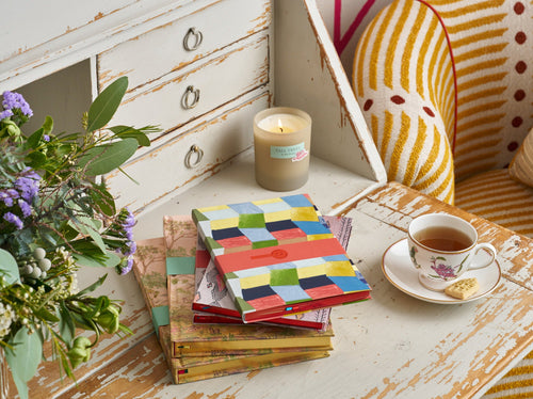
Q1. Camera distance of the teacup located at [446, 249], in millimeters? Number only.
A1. 1229

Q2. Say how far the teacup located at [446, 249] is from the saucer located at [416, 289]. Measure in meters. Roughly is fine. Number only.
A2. 0.06

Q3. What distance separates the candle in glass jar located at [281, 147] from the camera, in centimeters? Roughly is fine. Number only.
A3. 138

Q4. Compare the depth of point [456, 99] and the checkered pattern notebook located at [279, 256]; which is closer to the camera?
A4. checkered pattern notebook located at [279, 256]

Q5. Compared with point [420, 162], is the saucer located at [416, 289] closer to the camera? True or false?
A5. True.

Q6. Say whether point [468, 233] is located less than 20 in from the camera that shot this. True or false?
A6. False.

